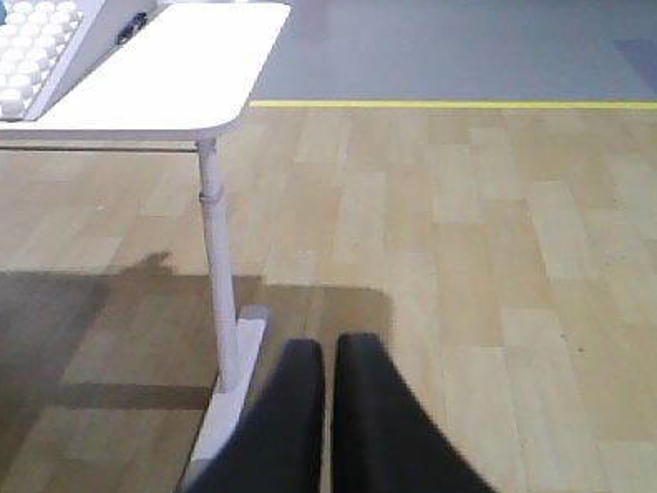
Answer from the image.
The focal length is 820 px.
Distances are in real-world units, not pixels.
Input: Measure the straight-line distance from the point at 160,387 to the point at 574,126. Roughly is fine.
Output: roughly 1.6 m
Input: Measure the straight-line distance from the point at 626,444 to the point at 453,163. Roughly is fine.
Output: roughly 1.1 m
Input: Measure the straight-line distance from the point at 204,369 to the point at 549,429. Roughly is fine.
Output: roughly 0.6 m
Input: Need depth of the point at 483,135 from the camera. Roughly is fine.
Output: roughly 2.5 m
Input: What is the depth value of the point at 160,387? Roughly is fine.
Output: roughly 1.5 m
